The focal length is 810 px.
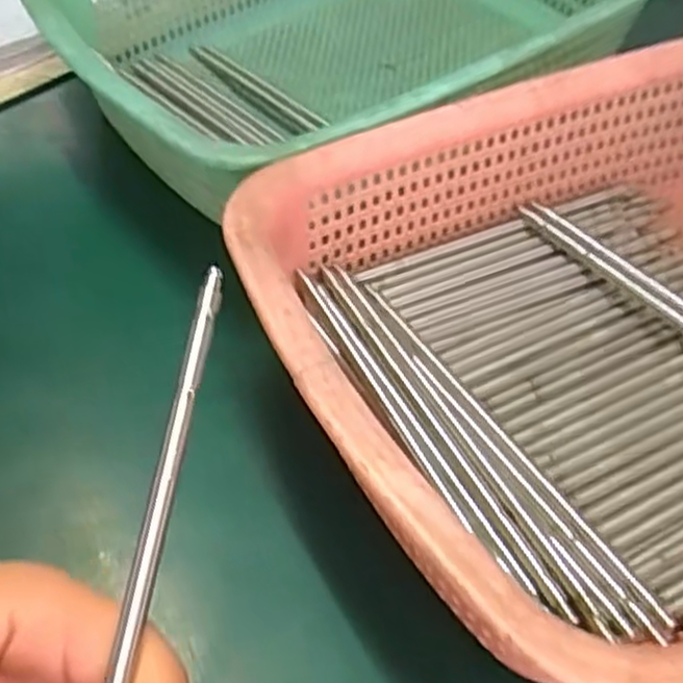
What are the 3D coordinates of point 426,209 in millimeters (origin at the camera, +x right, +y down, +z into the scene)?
(34, -56, 359)

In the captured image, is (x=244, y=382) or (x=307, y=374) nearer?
(x=307, y=374)

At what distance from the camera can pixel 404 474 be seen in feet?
0.73

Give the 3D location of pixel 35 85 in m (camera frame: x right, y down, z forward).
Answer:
(-0.181, -0.151, 0.462)

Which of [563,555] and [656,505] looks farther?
[656,505]

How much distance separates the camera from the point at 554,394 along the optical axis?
32.5 cm

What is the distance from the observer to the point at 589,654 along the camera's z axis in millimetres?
194

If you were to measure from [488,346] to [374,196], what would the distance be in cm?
7.6

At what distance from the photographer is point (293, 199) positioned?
1.018 ft

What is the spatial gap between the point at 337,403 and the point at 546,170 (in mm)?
194

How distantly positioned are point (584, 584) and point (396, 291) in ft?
0.46

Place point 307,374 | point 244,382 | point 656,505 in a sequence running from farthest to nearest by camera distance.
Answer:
point 244,382
point 656,505
point 307,374

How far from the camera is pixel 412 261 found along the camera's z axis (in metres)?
0.36

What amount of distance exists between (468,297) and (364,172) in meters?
0.07

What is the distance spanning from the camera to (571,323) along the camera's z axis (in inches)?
13.82

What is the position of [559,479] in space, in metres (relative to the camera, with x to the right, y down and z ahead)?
(0.074, 0.048, 0.293)

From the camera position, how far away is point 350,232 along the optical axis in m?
0.34

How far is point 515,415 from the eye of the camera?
315 mm

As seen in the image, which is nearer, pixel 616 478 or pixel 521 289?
pixel 616 478

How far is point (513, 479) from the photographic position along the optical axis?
282 mm

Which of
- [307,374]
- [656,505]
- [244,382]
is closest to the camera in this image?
[307,374]

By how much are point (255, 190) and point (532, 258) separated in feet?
0.44

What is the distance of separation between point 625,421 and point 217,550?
0.516 feet
